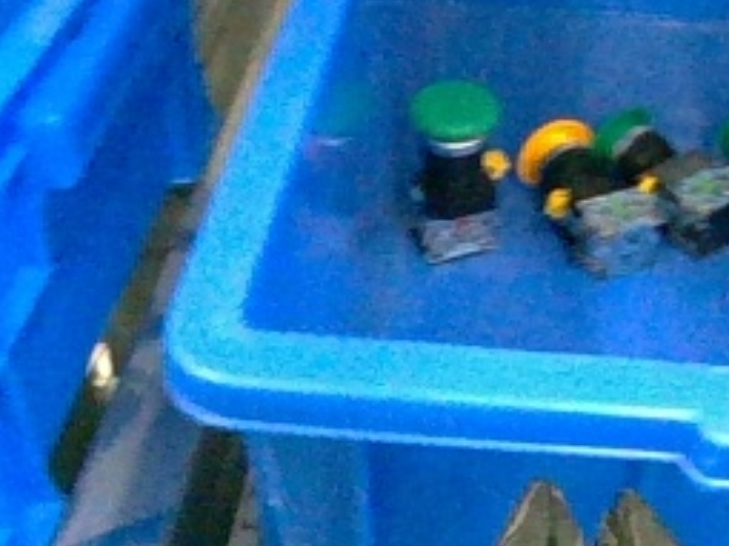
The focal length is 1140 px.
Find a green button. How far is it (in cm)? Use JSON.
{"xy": [455, 110], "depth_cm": 52.4}
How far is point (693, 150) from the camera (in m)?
0.567
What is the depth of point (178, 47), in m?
0.509
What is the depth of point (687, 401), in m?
0.249
